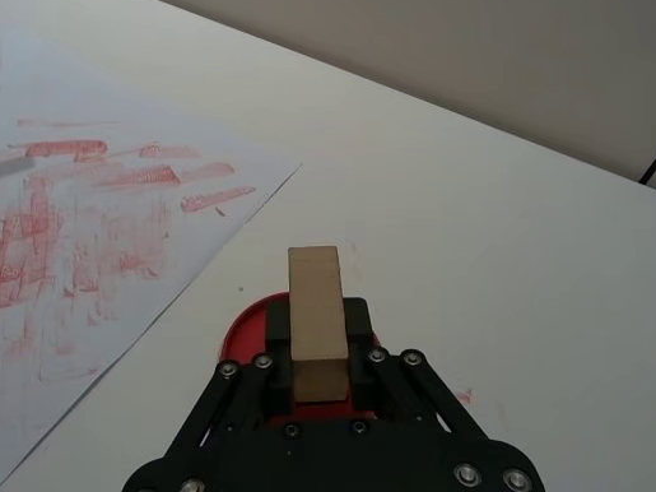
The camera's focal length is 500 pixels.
[request] Tell me how wide the stamp is. [inches] Tell me briefly.
[reply] roughly 0.7 inches
[request] wondering how long the stamp is
[inches] Tell me briefly.
[reply] It's 1.9 inches long.
[request] Camera-to-stamp range in inches? Tell me briefly.
[reply] About 6.1 inches from the camera.
